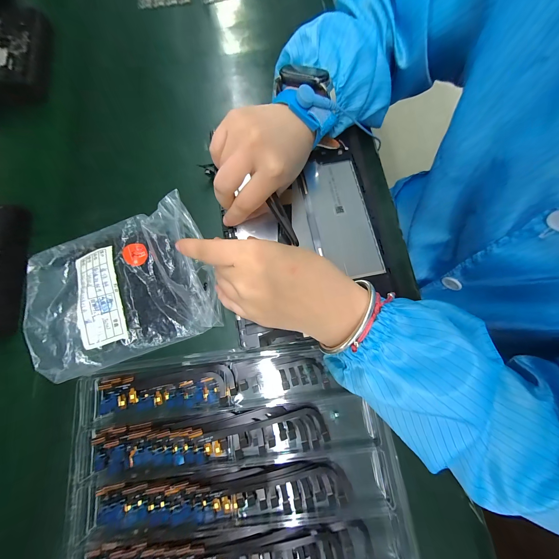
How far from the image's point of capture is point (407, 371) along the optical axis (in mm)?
147

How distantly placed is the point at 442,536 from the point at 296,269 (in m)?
0.347

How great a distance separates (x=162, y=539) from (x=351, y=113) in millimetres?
403

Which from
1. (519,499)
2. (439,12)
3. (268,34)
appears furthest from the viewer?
(268,34)

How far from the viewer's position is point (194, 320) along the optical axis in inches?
9.14

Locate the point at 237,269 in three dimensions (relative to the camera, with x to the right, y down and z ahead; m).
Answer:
(-0.030, -0.007, 0.170)

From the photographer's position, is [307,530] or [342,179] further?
[342,179]

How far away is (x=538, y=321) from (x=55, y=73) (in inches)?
23.58

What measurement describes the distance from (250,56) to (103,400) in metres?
0.452

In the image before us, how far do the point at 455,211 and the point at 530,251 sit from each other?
8.0 cm

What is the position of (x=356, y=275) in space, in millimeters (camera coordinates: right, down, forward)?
(72, -4, 221)

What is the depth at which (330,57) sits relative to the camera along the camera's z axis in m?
0.213

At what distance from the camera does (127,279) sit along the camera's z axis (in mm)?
238

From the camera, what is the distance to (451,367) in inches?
5.37

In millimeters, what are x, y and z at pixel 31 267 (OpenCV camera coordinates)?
(-248, -12, 237)

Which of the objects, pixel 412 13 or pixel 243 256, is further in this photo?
pixel 412 13

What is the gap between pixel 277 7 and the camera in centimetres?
36.1

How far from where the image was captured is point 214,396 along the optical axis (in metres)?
0.215

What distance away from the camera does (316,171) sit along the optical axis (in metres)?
0.251

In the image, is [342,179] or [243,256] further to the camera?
[342,179]

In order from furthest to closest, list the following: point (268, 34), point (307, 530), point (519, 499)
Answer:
point (268, 34), point (307, 530), point (519, 499)

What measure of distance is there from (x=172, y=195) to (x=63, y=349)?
171 millimetres

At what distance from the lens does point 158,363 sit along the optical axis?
0.224 m
